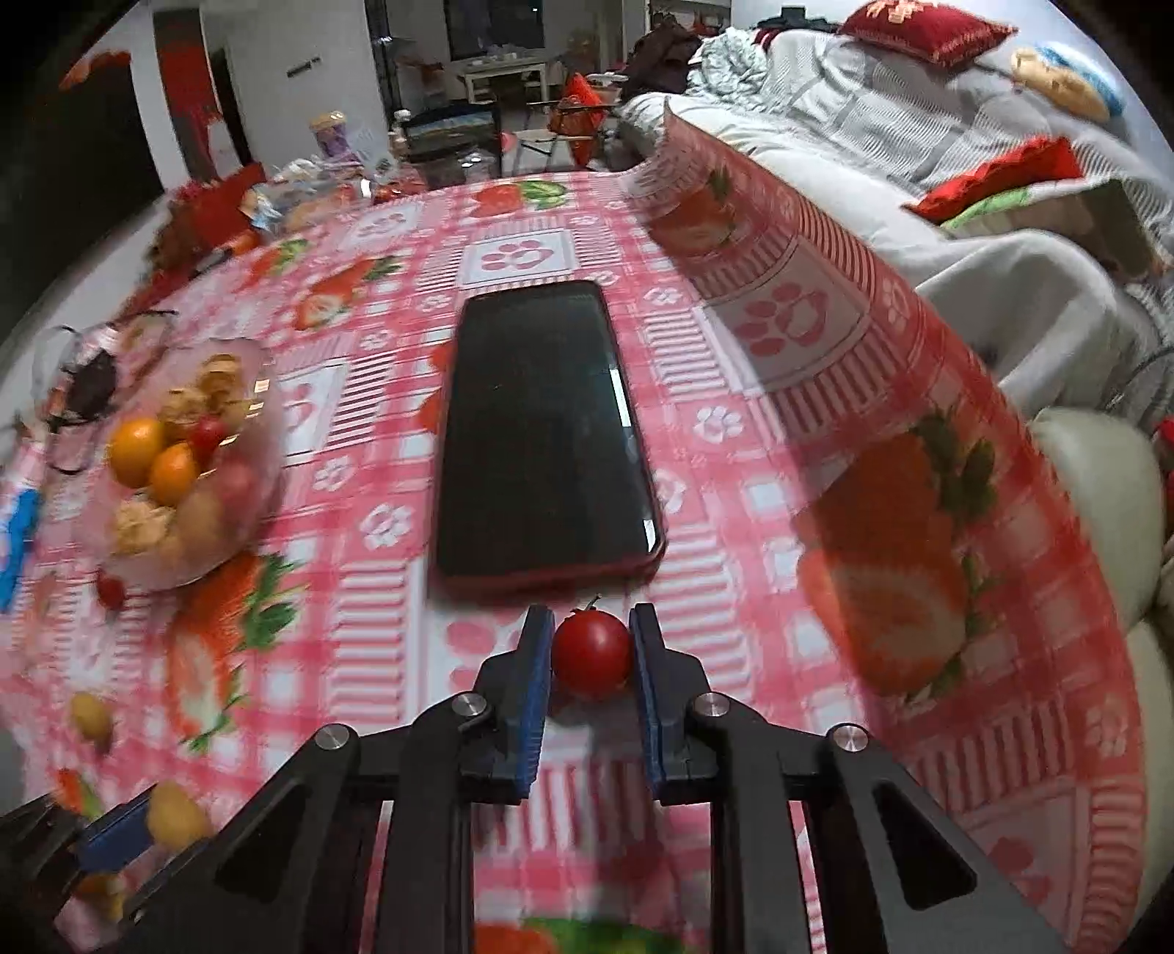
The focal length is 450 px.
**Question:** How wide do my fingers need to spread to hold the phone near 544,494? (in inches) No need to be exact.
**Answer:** 3

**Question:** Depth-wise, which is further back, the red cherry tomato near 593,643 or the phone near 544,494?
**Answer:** phone

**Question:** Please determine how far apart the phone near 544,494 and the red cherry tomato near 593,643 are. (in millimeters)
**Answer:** 54

